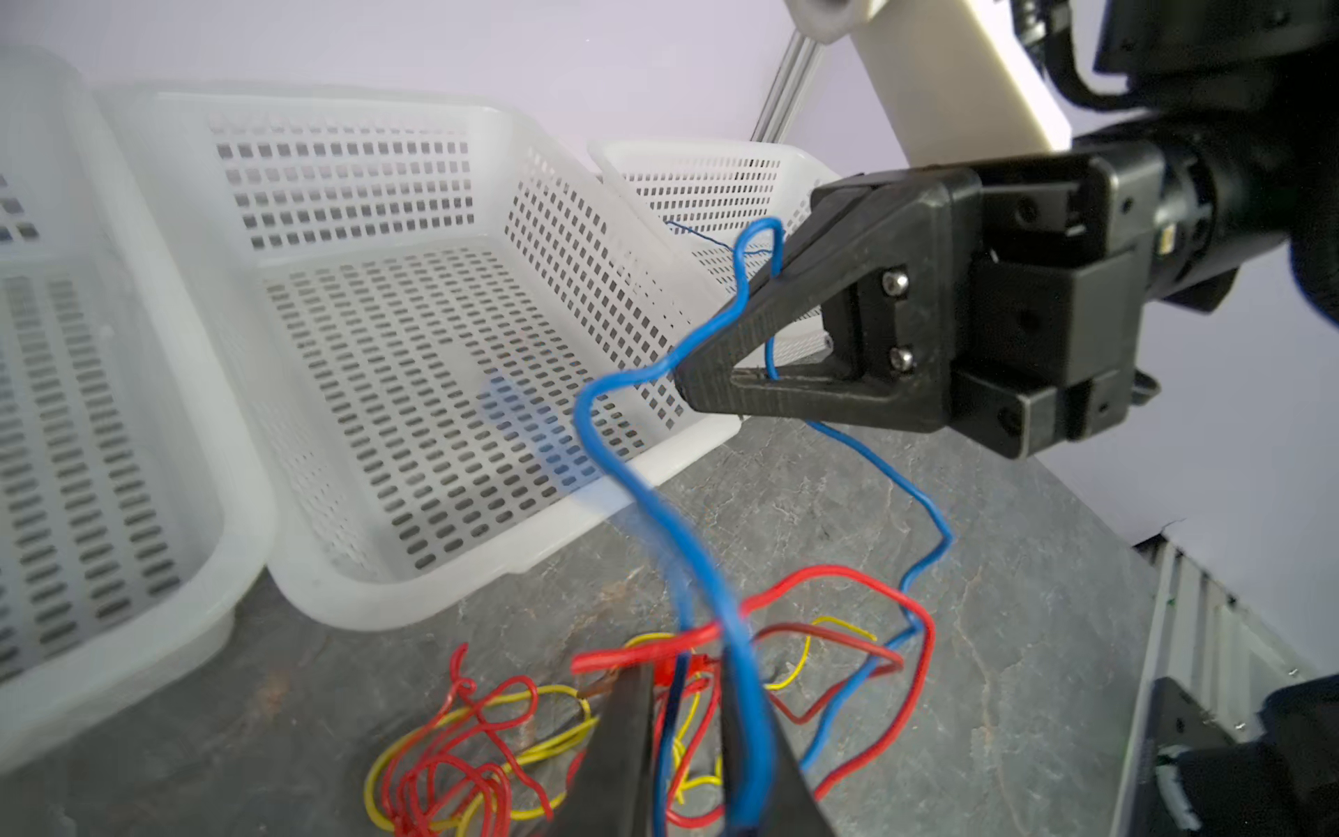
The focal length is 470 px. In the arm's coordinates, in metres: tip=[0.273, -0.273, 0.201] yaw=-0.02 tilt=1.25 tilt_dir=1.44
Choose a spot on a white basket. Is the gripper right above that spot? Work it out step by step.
White basket: at (137, 507)
Where the gripper would land: (547, 811)
Offset right in the image ≈ -0.215 m
Offset up in the image ≈ 0.100 m
Image right, in the arm's axes = (cos(yaw), sin(yaw)) = (cos(-0.02), sin(-0.02)) = (1.000, -0.020)
Image up, in the arm's axes = (-sin(yaw), cos(yaw)) = (0.020, 1.000)
Move = offset right × image right + offset up × image up = -0.215 × (1.000, -0.020) + 0.100 × (0.020, 1.000) = (-0.213, 0.104) m
New position = tip + move = (0.273, -0.273) + (-0.213, 0.104) = (0.060, -0.169) m
Distance to move = √((-0.213)² + 0.104²) = 0.237 m
Lined up (within 0.02 m)? 0.237 ≥ 0.02, so no
